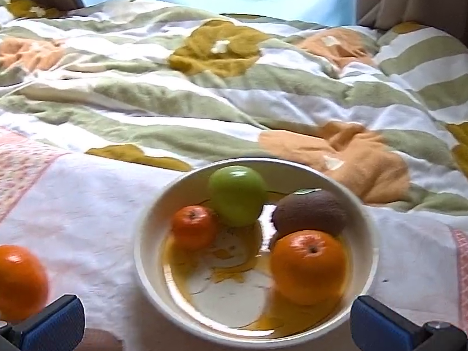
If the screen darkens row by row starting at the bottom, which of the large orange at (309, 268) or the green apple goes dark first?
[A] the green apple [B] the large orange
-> B
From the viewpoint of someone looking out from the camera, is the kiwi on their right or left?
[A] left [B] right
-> B
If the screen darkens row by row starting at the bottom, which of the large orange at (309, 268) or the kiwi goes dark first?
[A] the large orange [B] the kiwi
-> A
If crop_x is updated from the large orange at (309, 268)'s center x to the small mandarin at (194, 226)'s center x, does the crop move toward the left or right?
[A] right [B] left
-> B
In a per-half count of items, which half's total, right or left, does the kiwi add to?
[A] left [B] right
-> B
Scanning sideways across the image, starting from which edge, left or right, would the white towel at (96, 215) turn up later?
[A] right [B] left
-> A
